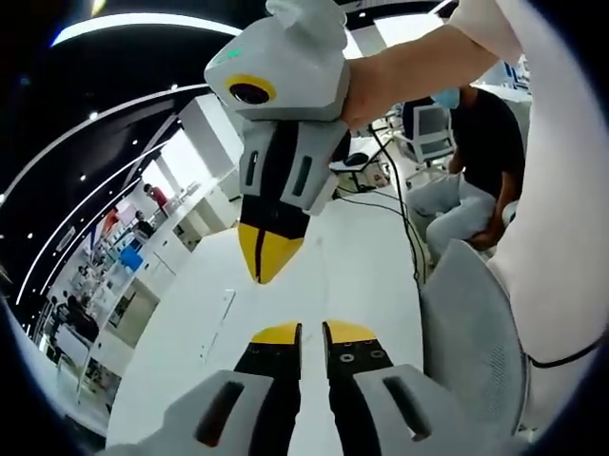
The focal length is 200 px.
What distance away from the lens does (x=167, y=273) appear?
2.026m

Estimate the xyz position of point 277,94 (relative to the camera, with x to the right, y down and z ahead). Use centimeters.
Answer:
(-1.8, -7.4, 9.2)

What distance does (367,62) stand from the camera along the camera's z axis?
0.398 feet

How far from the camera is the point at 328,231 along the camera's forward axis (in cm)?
71.1

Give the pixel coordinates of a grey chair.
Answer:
(476, 323)

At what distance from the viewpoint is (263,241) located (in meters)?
0.156

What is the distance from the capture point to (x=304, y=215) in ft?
0.468

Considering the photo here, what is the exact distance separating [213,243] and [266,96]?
3.730ft

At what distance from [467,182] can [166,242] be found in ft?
9.721

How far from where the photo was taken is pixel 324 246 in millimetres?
656

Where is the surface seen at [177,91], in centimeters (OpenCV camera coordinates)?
(-229.1, -235.9, 228.8)

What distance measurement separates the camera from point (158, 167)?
466.4 centimetres

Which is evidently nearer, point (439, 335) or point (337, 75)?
point (337, 75)

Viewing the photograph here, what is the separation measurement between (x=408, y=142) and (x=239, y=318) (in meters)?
1.889

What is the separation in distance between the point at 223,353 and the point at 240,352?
67 millimetres

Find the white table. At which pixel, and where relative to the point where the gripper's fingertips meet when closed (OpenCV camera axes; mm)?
[362,256], offset (148, 30, 425)

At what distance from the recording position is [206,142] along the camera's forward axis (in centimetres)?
374.1

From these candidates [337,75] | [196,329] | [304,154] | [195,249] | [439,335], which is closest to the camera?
[337,75]

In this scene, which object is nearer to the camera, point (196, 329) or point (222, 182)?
point (196, 329)

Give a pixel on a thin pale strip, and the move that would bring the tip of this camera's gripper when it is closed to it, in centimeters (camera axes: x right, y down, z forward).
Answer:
(222, 318), offset (-29.0, 25.1, 45.1)
